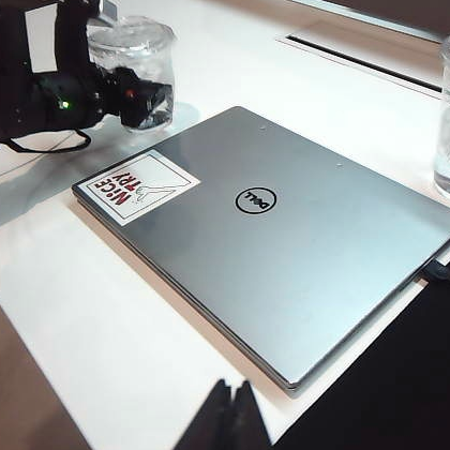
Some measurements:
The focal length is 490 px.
Operator: Are the gripper fingertips closer than 83 cm to the laptop?
Robot: yes
